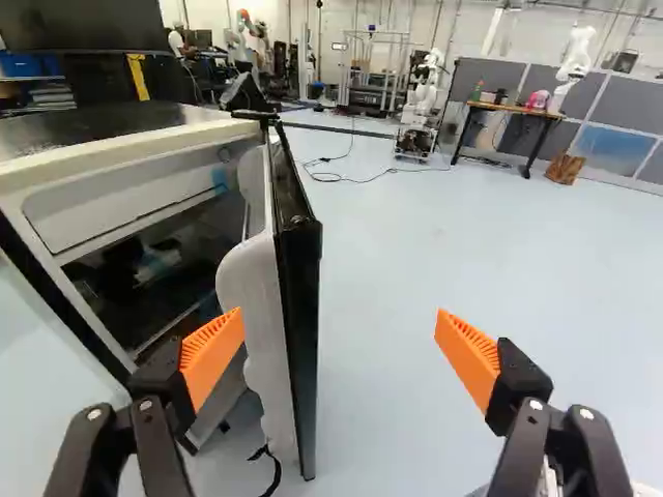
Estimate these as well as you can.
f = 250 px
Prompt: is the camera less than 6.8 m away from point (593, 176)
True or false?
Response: true

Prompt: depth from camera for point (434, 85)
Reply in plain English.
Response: Roughly 2.69 m.

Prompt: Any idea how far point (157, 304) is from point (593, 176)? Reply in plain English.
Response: Just about 4.72 m.

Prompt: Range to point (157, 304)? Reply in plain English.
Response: About 0.65 m from the camera.

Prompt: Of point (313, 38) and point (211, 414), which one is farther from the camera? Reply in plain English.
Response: That would be point (313, 38).

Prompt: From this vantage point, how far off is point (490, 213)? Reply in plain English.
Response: About 2.17 m.

